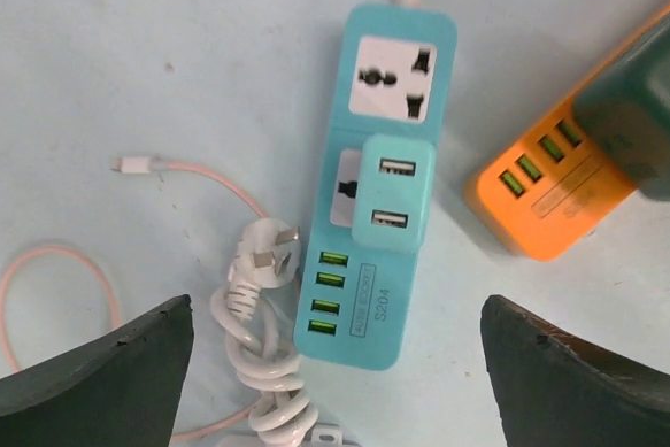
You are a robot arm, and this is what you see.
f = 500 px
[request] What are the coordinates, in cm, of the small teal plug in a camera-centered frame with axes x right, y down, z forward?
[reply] (1.9, -2.6, 17.0)
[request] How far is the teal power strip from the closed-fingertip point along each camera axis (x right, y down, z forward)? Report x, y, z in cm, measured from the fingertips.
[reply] (2.7, -10.8, 6.2)
